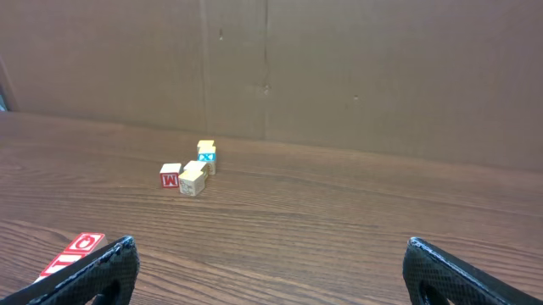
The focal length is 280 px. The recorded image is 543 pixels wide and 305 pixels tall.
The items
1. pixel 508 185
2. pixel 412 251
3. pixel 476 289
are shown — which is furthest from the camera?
pixel 508 185

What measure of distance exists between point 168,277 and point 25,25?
31.60 inches

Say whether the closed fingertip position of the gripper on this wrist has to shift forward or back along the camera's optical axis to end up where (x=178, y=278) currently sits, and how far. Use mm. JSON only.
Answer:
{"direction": "forward", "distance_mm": 207}

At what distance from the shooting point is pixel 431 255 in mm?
79

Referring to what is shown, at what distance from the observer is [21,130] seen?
68.0 cm

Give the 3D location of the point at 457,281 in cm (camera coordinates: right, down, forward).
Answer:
(4.7, 3.3, 6.8)

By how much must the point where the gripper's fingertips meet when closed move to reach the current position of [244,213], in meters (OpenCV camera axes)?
(-0.036, 0.056, 0.312)

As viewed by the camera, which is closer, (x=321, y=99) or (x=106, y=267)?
(x=106, y=267)

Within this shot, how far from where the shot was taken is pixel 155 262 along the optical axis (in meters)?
0.320

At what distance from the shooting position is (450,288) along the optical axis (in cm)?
7.2

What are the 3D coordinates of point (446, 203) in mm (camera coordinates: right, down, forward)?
(284, 84, 436)

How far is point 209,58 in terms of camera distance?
2.000ft

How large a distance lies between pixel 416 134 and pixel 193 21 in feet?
1.732

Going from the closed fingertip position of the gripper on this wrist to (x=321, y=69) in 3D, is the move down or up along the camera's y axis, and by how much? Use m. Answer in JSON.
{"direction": "up", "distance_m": 0.202}

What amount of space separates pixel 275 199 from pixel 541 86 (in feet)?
1.684

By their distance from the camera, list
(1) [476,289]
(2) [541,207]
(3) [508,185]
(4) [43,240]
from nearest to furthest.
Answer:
1. (1) [476,289]
2. (4) [43,240]
3. (2) [541,207]
4. (3) [508,185]

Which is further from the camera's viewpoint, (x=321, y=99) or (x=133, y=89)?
(x=133, y=89)

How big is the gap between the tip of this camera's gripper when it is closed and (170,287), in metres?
0.247

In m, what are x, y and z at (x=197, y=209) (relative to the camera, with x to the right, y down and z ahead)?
(-0.107, 0.087, 0.411)

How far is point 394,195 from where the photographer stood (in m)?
0.456

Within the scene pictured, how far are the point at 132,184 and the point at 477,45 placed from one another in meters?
0.650

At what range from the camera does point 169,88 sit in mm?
668

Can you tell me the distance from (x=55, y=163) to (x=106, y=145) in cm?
10.7

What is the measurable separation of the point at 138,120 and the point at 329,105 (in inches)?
19.60

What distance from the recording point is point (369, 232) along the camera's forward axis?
373 millimetres

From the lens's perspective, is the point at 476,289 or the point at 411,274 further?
the point at 411,274

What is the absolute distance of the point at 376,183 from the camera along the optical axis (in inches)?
19.24
